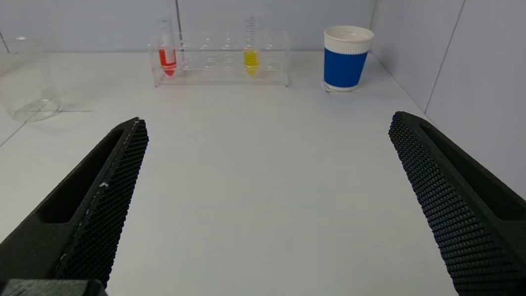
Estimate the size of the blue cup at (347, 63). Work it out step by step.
True span ≈ 11.0 cm
Endpoints: (347, 90), (349, 26)
Span in pixels = √((349 - 347)² + (90 - 26)²) = 64 px
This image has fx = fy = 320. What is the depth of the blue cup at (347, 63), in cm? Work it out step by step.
Depth = focal length · true span / span in pixels = 320 · 11.0 / 64 = 55.0 cm
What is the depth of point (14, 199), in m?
0.345
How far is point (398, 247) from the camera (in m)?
0.289
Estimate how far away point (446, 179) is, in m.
0.088
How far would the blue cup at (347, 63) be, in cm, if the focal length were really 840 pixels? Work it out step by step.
Depth = focal length · true span / span in pixels = 840 · 11.0 / 64 = 144.4 cm
